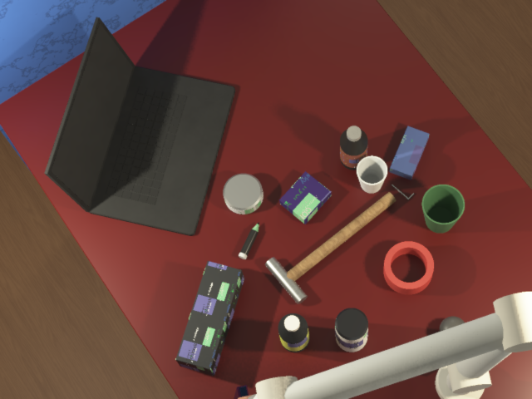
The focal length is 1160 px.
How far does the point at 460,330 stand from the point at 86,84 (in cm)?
98.4

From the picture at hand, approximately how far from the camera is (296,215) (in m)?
2.500

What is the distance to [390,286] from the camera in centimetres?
244.2

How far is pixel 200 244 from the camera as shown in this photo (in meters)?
2.506

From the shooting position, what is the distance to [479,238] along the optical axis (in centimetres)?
247.0

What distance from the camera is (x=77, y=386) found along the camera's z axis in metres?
3.374

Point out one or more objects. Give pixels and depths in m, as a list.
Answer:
- marker (248,242): 2.482 m
- box (409,153): 2.514 m

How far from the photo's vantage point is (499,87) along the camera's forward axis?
3.593 m

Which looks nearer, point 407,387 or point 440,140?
point 407,387

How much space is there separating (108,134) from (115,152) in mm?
43

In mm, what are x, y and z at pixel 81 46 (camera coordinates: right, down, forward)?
(-420, -348, 2655)

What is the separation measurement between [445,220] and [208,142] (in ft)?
1.792

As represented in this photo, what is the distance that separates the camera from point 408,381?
93.70 inches

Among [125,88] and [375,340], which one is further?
[125,88]

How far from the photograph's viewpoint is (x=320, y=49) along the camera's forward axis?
8.660 feet

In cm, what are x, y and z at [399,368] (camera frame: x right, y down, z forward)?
(22.2, 28.2, 194.1)

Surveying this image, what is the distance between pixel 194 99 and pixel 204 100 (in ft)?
0.074

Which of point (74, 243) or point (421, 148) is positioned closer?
point (421, 148)
